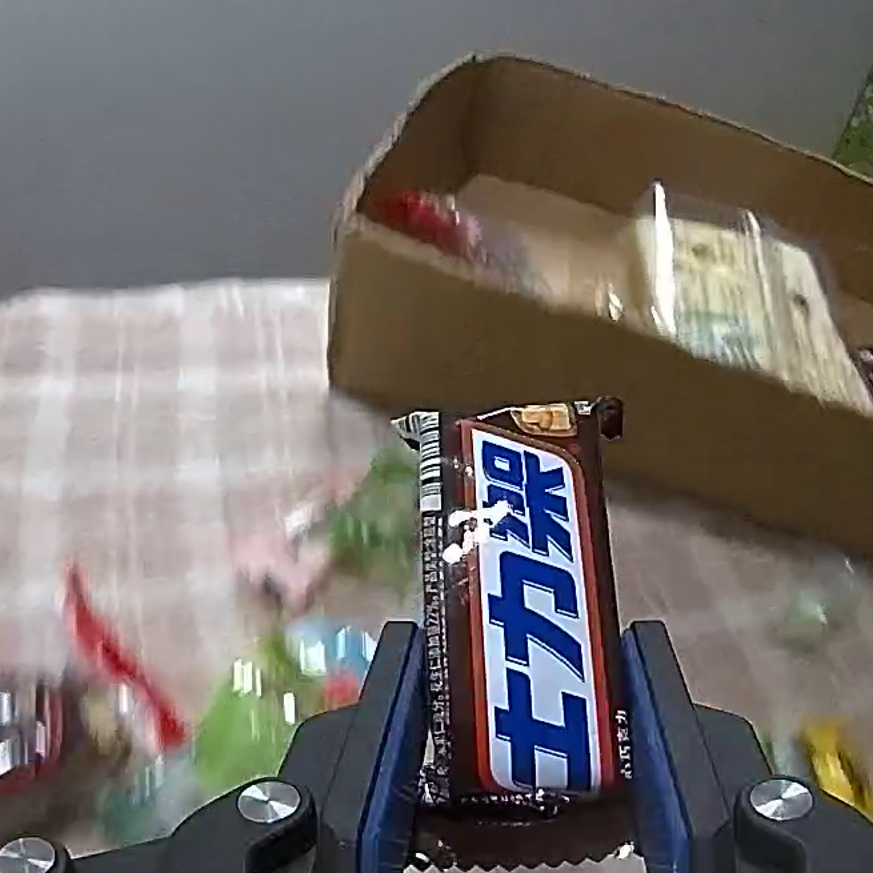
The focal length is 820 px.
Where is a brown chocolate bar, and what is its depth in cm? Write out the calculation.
Pixel: (521, 628)
Opposite edges: (424, 618), (616, 607)
Size in the image = sqrt((616 - 424)^2 + (618 - 607)^2) = 192 px
Real size: about 2.6 cm
Depth = focal length * real size / size in the image = 820 * 2.6 / 192 = 11.1 cm
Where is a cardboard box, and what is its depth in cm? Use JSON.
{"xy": [551, 152], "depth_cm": 35.7}
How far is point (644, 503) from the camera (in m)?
0.260
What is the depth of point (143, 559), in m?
0.203
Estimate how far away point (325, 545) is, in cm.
21.4
